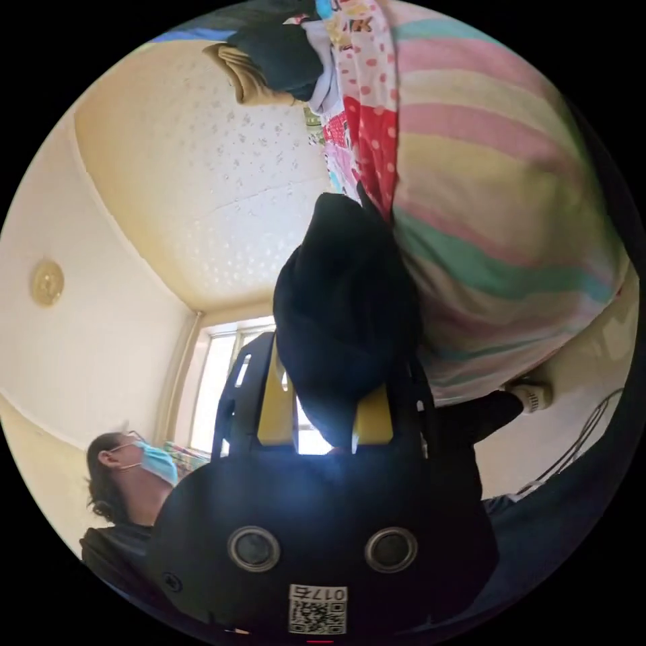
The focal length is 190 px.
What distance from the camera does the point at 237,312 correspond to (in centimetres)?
254.4

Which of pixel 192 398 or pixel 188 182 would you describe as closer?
pixel 188 182

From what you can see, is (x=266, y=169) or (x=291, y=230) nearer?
(x=266, y=169)

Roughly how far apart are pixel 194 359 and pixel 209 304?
2.804ft

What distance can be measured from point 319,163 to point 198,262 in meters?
1.752

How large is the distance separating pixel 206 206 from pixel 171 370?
214.2 centimetres

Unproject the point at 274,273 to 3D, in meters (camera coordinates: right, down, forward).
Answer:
(-0.591, -0.665, 2.155)

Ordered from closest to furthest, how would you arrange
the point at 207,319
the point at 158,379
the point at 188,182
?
the point at 188,182
the point at 158,379
the point at 207,319

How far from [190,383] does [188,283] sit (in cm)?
137.0

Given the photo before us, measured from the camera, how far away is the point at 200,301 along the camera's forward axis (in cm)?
248.2

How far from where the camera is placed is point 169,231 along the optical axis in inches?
59.04

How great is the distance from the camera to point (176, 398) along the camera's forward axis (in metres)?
1.931

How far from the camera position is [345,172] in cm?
49.3

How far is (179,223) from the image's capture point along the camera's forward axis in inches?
57.33

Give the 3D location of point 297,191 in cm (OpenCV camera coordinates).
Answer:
(-22.9, -119.0, 136.9)

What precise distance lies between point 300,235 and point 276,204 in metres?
0.394

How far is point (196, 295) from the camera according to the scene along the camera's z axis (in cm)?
237.6

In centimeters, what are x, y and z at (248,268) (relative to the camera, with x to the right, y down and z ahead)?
(-89.4, -71.9, 208.1)

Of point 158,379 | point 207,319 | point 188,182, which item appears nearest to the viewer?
point 188,182

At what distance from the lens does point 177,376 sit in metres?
2.066

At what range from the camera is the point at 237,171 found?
1156 millimetres

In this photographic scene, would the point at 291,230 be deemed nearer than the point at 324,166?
No

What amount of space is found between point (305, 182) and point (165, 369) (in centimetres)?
277.1
